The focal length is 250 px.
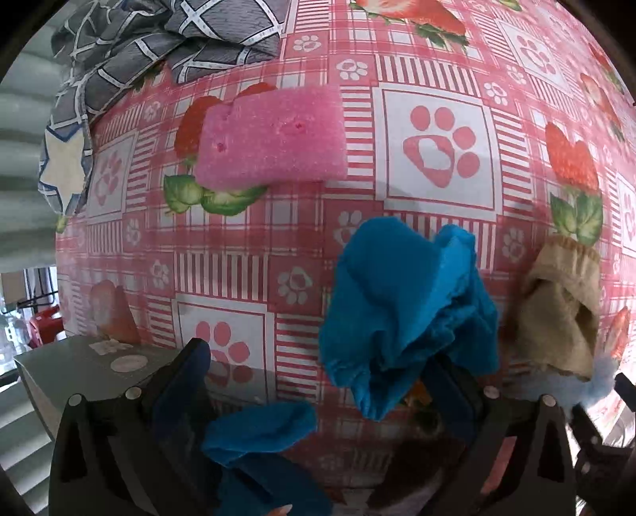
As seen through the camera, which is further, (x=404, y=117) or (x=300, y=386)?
(x=300, y=386)

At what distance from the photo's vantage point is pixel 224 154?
9.9 centimetres

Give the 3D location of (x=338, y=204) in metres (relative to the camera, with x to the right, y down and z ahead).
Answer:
(0.013, -0.032, 0.116)

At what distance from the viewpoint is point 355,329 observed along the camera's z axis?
0.089m

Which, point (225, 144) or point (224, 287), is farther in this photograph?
point (224, 287)

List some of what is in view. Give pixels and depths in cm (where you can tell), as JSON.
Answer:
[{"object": "pink sponge", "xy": [274, 139], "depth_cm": 9.5}, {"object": "white star", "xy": [63, 170]}, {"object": "grey checked cloth", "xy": [158, 40]}, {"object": "tan sock", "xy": [565, 314]}, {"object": "crumpled blue cloth", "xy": [405, 310]}, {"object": "grey box", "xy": [91, 368]}]

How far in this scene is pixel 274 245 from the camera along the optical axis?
124 mm

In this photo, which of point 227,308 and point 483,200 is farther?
point 227,308

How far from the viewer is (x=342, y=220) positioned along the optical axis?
0.382 feet

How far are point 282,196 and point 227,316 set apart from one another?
7.4 cm

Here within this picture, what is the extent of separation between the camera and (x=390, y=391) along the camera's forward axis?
0.301 feet

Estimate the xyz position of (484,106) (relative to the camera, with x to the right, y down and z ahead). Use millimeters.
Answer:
(103, -98, 93)

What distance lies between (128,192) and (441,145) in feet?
0.687

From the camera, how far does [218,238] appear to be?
0.424ft

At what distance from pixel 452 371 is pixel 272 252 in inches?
3.99

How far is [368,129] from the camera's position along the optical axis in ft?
0.356

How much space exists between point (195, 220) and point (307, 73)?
4.39 inches

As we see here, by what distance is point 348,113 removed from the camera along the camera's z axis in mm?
109
